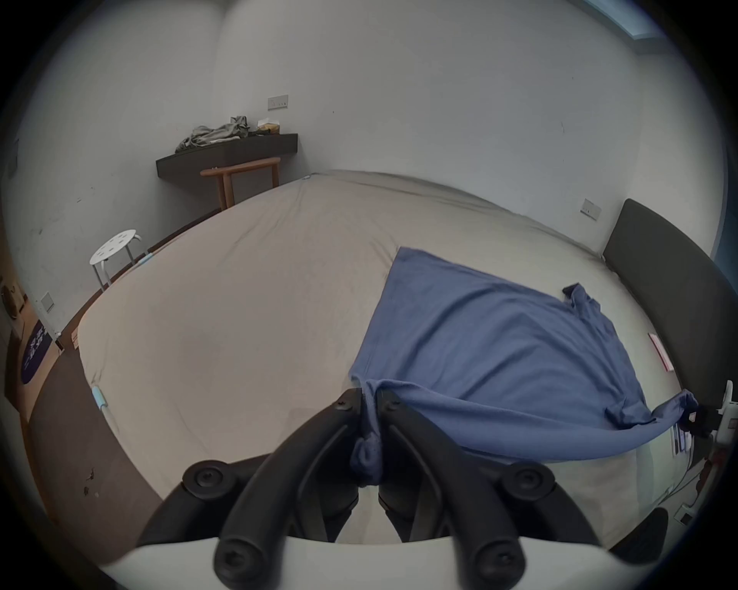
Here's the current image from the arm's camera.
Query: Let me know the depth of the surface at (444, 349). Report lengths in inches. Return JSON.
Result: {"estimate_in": 11.6}
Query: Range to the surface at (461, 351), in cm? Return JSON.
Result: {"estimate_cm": 29.5}
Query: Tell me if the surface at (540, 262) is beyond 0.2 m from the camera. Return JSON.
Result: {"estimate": true}
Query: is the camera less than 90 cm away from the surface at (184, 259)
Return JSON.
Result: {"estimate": true}
